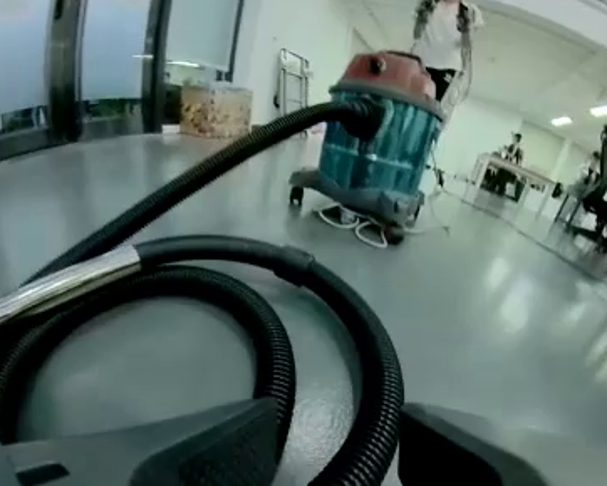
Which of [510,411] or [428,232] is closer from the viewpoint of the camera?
[510,411]

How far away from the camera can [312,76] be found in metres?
3.507

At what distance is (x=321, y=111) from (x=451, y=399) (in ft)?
1.581

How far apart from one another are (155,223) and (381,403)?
56.2cm

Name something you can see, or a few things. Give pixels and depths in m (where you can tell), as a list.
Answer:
- blue vacuum cleaner (381,139): 0.589 m
- person (446,14)
- hose (376,434): 0.158 m

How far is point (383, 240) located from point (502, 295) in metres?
0.313

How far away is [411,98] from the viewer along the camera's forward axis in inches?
20.92

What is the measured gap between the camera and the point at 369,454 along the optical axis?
0.465ft

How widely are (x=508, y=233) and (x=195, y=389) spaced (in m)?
1.388

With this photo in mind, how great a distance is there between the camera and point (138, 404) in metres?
0.194

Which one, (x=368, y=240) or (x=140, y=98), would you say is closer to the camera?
(x=368, y=240)

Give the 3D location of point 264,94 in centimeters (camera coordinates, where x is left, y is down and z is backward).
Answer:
(50.2, -181.0, -295.6)

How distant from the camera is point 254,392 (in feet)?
0.718

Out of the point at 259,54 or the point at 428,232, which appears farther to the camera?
the point at 259,54

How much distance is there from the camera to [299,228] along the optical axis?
60.5 centimetres

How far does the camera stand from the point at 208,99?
215.9cm

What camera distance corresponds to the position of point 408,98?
1.737ft

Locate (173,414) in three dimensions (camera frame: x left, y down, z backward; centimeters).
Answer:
(12.6, 15.4, -19.3)
